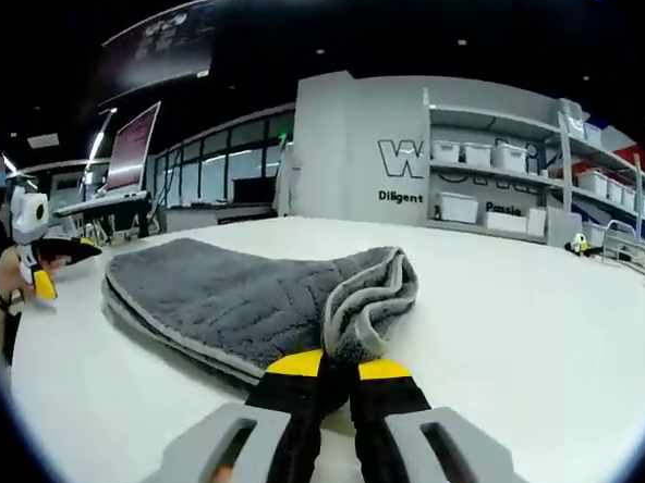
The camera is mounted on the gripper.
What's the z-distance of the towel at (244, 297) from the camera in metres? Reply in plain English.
It's 0.16 m away.
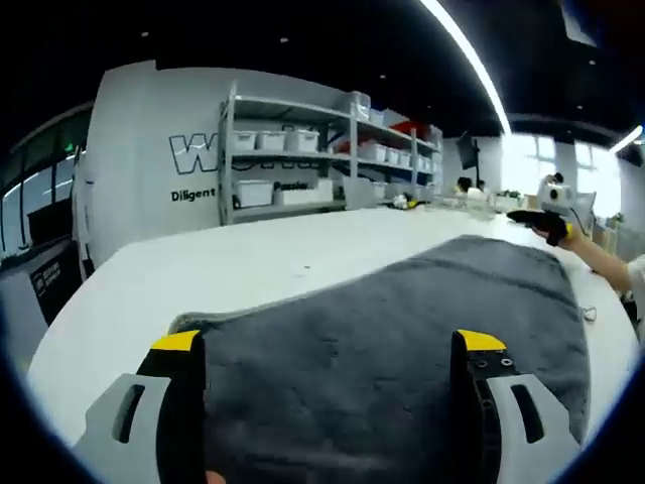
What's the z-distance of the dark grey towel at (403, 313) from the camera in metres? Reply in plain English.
It's 0.21 m away.
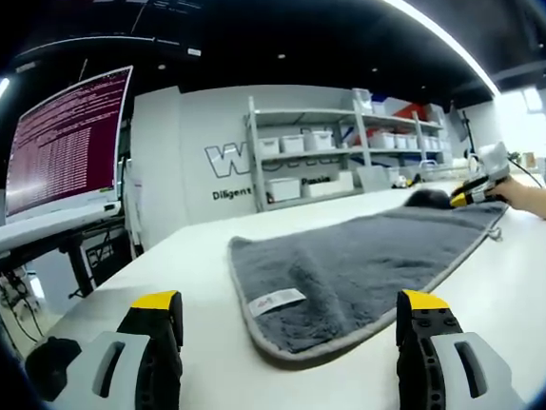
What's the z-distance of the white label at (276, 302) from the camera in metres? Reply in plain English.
It's 0.18 m away.
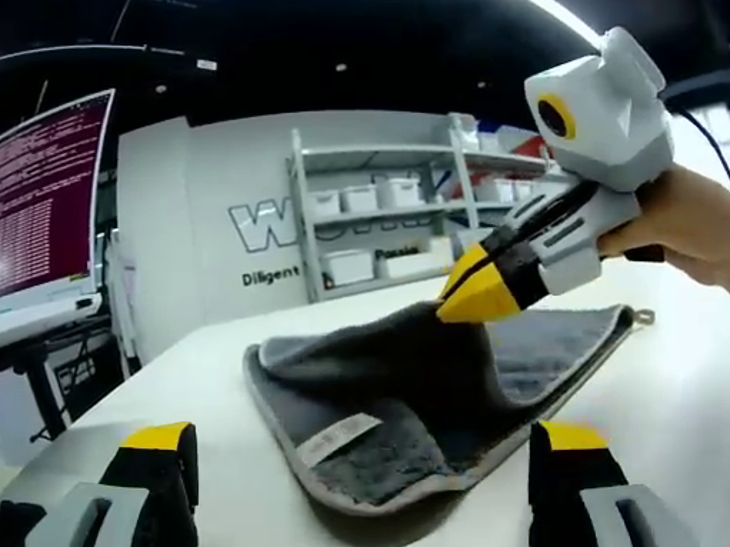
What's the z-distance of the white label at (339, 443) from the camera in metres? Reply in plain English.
It's 0.16 m away.
